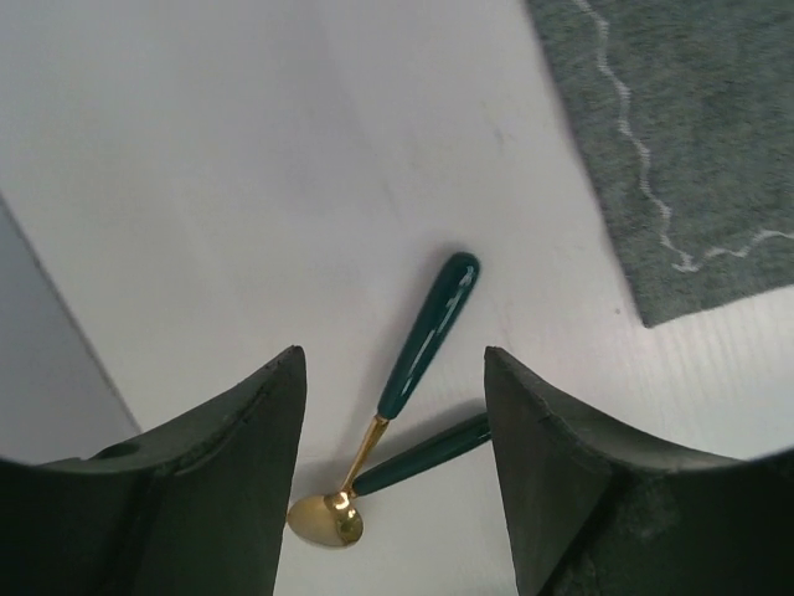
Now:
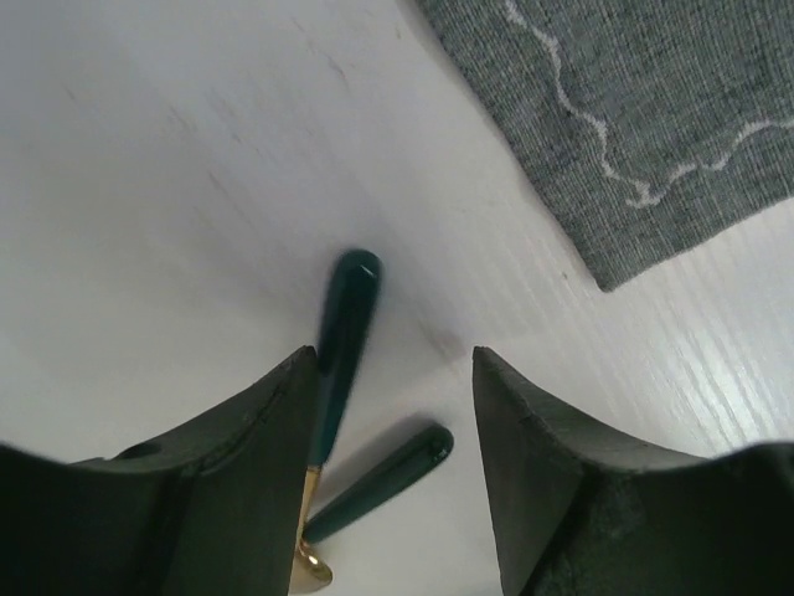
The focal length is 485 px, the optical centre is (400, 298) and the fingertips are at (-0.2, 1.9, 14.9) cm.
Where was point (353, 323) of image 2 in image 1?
[450, 308]
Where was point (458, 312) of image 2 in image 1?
[532, 322]
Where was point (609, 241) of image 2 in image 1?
[657, 290]
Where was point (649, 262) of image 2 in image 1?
[681, 312]
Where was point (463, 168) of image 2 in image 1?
[565, 218]
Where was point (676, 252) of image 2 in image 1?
[702, 309]
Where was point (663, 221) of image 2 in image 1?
[696, 284]
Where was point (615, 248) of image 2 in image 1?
[660, 296]
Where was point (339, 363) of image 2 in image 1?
[429, 338]
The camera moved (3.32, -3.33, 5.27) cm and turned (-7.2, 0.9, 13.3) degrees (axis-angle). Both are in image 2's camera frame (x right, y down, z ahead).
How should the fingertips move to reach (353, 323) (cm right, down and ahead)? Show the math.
Same point in image 1: (450, 308)
Lens distortion: small
Without the rotation = (450, 308) rotated by (7.2, -0.9, -13.3) degrees = (437, 236)
Shift in y = 236 - 323 = -87 px
Pixels from centre = 236 - 298 = -62 px
Depth = (focal length × move down - pixels from centre × move ahead) / shift = (485 × (-3.33) - (-62) × 5.27) / (-87) = (-1615.05 - (-326.74)) / (-87) = -1288.31 / (-87) = 14.8 cm
Right of the camera = (x - centre x) × depth / focal length = (353 - 400) × 14.8 / 485 = -1.4 cm
Down from the camera = (y - centre y) × depth / focal length = (323 - 298) × 14.8 / 485 = 0.8 cm
Offset = (right, down, depth) - fingertips = (-1.4, 0.8, 14.8) - (-0.2, 1.9, 14.9) = (-1.2, -1.1, -0.1) cm
Between the fingers? maybe
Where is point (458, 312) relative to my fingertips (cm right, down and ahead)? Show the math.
Same point in image 1: (532, 322)
Lens distortion: small
Without the rotation = (532, 322) rotated by (7.2, -0.9, -13.3) degrees = (520, 231)
Shift in y = 231 - 312 = -81 px
Pixels from centre = 231 - 298 = -67 px
Depth = (focal length × move down - pixels from centre × move ahead) / shift = (485 × (-3.33) - (-67) × 5.27) / (-81) = (-1615.05 - (-353.09)) / (-81) = -1261.96 / (-81) = 15.6 cm
Right of the camera = (x - centre x) × depth / focal length = (458 - 400) × 15.6 / 485 = 1.9 cm
Down from the camera = (y - centre y) × depth / focal length = (312 - 298) × 15.6 / 485 = 0.5 cm
Offset = (right, down, depth) - fingertips = (1.9, 0.5, 15.6) - (-0.2, 1.9, 14.9) = (2.1, -1.4, 0.7) cm
Between the fingers? no
